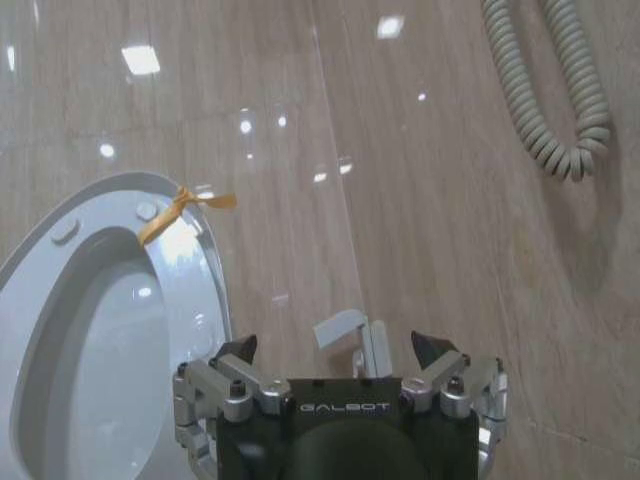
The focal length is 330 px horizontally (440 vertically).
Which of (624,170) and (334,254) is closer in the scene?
(624,170)

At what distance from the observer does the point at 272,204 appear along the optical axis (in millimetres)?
908

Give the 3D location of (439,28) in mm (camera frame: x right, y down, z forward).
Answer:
(134, -187, 367)

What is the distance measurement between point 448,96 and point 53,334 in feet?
1.997

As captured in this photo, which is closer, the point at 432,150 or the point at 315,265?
the point at 432,150

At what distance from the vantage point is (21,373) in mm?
441

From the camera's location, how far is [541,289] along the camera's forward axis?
0.268m

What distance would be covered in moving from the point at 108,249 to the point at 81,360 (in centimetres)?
14.3

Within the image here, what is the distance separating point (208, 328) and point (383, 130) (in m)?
0.381

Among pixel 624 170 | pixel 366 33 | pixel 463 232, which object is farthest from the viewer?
pixel 366 33

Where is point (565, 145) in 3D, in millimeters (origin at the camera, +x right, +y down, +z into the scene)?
(174, -54, 229)

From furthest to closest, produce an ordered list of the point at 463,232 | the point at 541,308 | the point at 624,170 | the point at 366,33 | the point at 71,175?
the point at 71,175 > the point at 366,33 > the point at 463,232 > the point at 541,308 > the point at 624,170

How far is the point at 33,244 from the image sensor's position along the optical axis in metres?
0.501

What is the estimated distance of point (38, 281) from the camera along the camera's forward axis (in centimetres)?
48.0

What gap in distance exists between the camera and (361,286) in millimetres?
854

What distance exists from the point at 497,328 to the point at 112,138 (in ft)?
3.113

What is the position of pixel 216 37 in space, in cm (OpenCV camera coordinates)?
(-30.9, -45.3, 93.2)

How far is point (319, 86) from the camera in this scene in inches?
37.54

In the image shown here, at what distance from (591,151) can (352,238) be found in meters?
0.692

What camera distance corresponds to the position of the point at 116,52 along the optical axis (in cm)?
88.7

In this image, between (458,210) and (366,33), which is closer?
(458,210)

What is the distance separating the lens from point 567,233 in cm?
23.8

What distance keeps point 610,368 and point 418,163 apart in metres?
0.289
